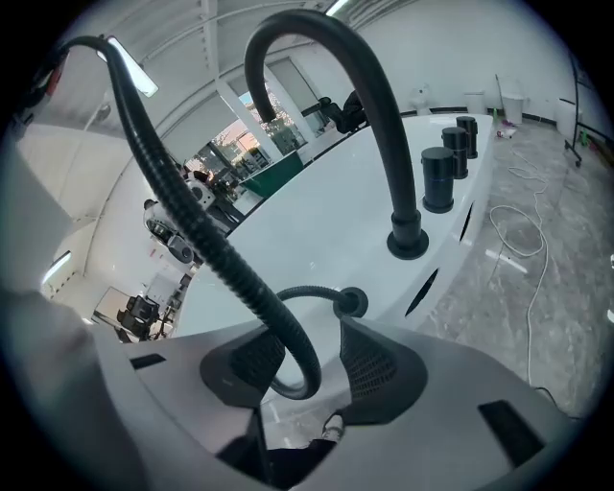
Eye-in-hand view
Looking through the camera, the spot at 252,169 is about 112.7 inches away.
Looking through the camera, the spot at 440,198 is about 6.1 inches away.
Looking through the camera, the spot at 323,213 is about 30.3 inches away.
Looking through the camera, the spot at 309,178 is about 29.0 inches away.
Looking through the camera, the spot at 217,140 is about 87.8 inches away.
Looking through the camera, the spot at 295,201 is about 29.4 inches away.
